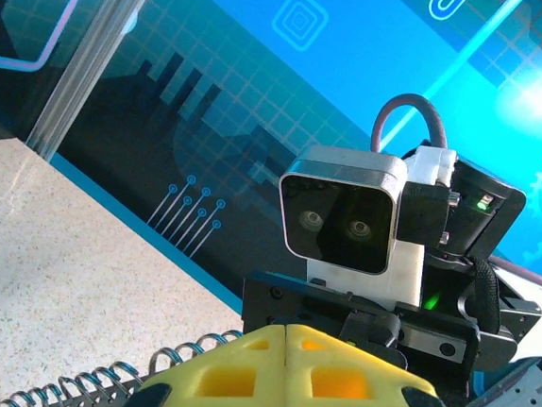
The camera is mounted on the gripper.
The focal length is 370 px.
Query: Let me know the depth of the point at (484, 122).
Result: 60.9 centimetres
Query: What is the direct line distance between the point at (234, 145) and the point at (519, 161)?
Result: 50.1 centimetres
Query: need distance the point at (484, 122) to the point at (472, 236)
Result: 50.4 centimetres
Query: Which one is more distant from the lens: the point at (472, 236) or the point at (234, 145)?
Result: the point at (234, 145)
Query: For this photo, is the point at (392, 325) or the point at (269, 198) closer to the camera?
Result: the point at (392, 325)
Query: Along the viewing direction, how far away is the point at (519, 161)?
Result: 61.6 centimetres
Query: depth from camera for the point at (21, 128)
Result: 67.1 centimetres
